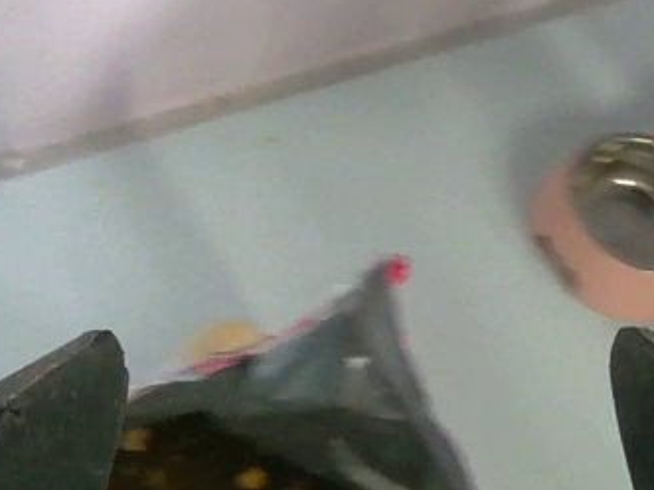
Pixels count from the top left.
Where along the depth axis is the spot at pixel (x=267, y=70), counting from the camera (inches)? Digits only.
29.3
Based on this photo, what's the distance between the spot at pixel (x=649, y=303) and the spot at pixel (x=6, y=101) (inches)? Digits only.
20.1
What distance separates the spot at pixel (x=6, y=101) from the camera (inches)? Digits only.
25.2
Could you work out the distance between the spot at pixel (x=629, y=392) and the spot at pixel (x=627, y=305) (inches)? Digits only.
21.7
Give me the range from the camera to the spot at pixel (x=649, y=303). Measure in inches. Digits only.
25.5
in the picture how much farther away the spot at pixel (x=188, y=263) is than the spot at pixel (x=629, y=392)
Measure in inches. Digits only.
20.3
What's the camera's distance to the spot at pixel (x=232, y=99) (inches)? Digits only.
29.1
